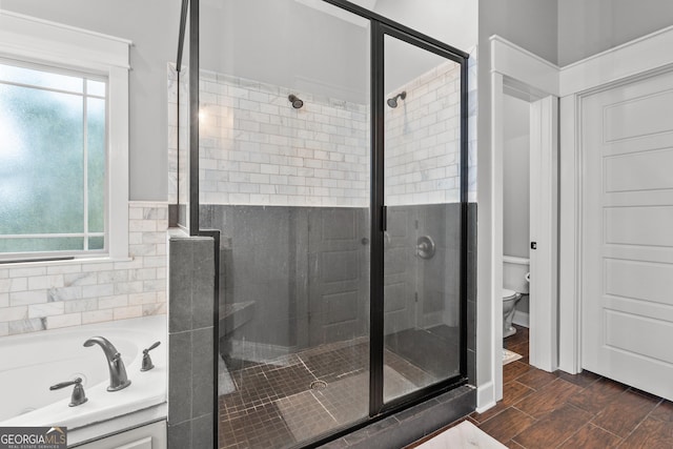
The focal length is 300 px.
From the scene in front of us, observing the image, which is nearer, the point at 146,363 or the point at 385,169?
the point at 146,363

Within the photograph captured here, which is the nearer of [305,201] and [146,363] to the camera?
[146,363]

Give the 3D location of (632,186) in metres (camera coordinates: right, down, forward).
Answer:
(2.06, -0.26, 2.12)

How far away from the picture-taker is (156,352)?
159cm

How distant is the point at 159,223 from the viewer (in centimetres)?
215

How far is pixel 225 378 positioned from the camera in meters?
1.34

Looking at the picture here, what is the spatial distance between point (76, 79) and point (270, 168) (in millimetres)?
1420

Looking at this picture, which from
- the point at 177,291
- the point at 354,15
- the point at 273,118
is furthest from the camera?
the point at 273,118

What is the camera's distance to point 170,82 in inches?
85.0

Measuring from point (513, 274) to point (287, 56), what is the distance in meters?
3.24

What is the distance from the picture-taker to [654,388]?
2.03 metres

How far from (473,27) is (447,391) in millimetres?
2316

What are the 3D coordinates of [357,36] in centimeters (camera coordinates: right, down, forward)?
(13, -118, 190)

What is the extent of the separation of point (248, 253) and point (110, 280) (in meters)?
1.04

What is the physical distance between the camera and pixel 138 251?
6.83 ft

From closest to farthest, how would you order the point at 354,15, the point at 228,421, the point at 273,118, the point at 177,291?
the point at 177,291
the point at 228,421
the point at 354,15
the point at 273,118

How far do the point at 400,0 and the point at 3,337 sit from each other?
360 cm

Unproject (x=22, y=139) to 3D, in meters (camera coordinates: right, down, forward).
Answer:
(-1.94, -0.53, 1.88)

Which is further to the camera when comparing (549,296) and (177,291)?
(549,296)

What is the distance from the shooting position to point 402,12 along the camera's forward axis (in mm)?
2518

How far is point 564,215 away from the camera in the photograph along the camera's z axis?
2.39 m

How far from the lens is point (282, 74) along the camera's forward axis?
86.0 inches

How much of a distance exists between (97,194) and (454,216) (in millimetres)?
2429
